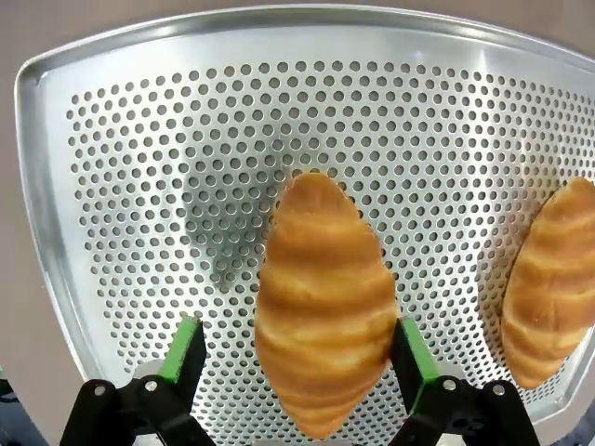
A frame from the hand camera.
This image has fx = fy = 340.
Estimate the camera's range to the spot at column 491, row 232.
16.8 cm
From the camera, how far is the spot at column 415, row 307?
18.0 cm
Judging from the image, how far is the perforated metal tray at column 138, row 157 from the golden croissant at column 321, row 297?
10.5 cm
